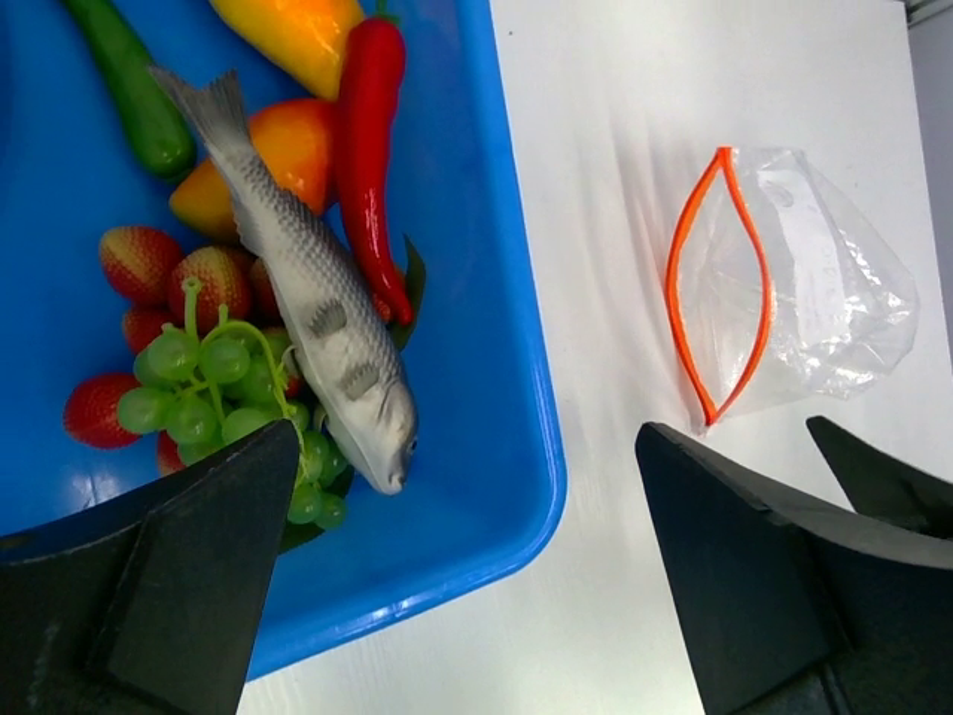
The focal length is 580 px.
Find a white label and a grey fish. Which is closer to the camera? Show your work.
White label: pixel (819, 283), depth: about 43.3 cm
Grey fish: pixel (346, 350), depth: about 25.9 cm
Compare the depths: 25.9 < 43.3
Closer to the camera: grey fish
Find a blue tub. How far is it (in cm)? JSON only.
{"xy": [478, 510], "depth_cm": 30.2}
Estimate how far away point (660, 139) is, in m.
0.50
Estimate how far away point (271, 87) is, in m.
0.34
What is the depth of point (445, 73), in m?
0.29
